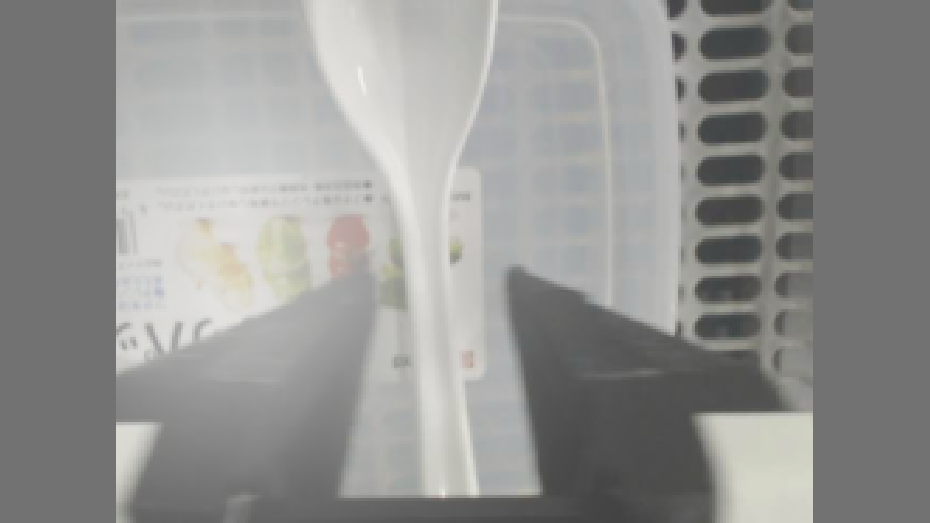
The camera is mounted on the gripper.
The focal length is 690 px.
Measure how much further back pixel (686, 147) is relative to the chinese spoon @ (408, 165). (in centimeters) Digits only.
8.8
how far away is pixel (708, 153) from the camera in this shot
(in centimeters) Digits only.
24.6
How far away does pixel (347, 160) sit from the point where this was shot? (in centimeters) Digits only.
16.4
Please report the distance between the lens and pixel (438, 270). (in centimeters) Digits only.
16.4
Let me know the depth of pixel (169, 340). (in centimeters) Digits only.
17.1
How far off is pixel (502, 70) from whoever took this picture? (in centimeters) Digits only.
16.2
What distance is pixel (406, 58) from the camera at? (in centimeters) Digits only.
15.2
